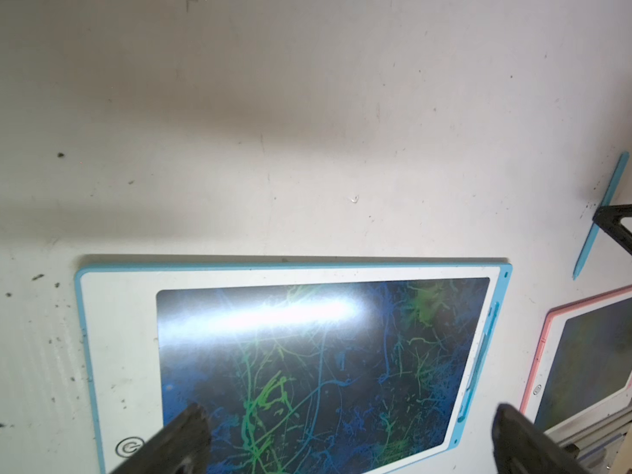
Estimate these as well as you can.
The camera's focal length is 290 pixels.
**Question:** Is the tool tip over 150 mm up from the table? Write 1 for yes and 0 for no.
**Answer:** 0.

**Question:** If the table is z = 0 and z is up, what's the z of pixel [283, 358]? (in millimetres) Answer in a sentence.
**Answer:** Relative to the table, the height of pixel [283, 358] is 0 mm.

